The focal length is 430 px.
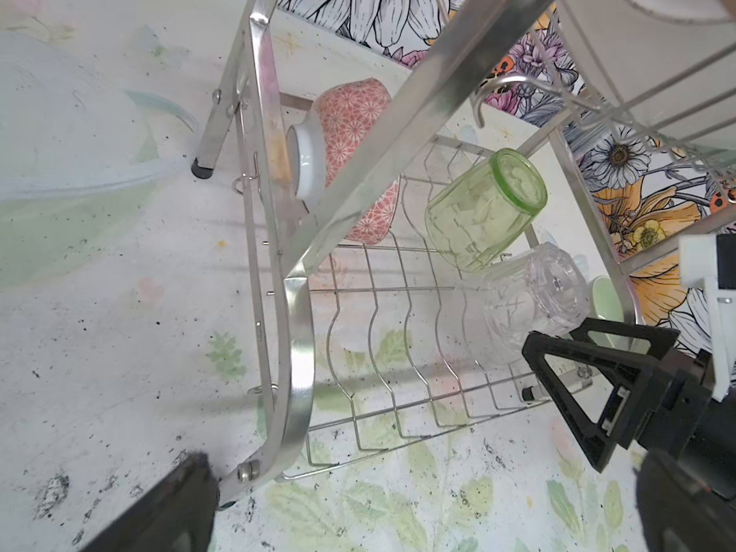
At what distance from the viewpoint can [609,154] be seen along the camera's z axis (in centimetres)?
79.7

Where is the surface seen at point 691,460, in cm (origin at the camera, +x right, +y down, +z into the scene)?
(18.7, 9.9, 23.3)

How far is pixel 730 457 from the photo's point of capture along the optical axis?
22.0 centimetres

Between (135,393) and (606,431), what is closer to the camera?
(606,431)

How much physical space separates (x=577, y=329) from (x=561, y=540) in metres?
0.197

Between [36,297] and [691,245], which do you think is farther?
[36,297]

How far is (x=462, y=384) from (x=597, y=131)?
25.87 inches

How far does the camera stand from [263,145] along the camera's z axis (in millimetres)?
222

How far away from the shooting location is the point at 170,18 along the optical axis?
424 millimetres

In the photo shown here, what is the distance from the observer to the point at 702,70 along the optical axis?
0.121 meters

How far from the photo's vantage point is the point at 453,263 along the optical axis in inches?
16.00

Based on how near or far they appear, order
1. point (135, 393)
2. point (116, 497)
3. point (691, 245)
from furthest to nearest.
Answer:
point (135, 393)
point (116, 497)
point (691, 245)

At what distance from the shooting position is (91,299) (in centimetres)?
30.1

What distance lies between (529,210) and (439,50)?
265 mm

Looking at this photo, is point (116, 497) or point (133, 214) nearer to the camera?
point (116, 497)

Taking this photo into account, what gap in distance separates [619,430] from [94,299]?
0.324 meters

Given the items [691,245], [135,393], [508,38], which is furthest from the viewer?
[135,393]

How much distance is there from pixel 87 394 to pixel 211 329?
0.075 metres

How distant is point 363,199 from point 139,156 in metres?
0.272

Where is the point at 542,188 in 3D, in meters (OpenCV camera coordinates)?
(0.157, -0.074, 0.363)

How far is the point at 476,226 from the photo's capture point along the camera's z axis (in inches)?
14.41

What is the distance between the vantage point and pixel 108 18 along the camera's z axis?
39.0 centimetres

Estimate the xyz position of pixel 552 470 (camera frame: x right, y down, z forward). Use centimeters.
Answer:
(19.0, 18.3, 43.3)
